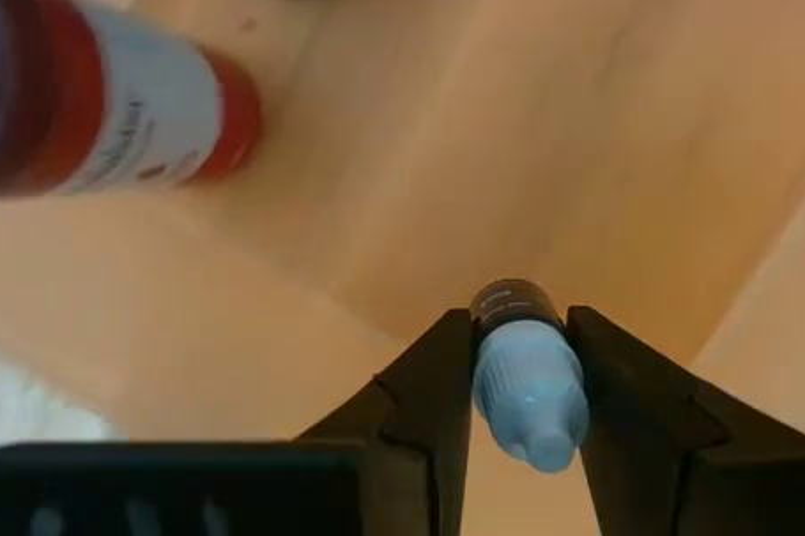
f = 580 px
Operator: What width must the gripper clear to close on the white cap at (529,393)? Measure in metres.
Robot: About 0.016 metres
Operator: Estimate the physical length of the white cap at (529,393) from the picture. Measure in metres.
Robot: About 0.023 metres
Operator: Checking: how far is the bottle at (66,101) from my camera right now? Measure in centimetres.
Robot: About 7.7 centimetres
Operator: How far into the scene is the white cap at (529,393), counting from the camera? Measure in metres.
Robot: About 0.080 metres
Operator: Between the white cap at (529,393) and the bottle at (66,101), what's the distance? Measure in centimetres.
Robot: About 7.5 centimetres
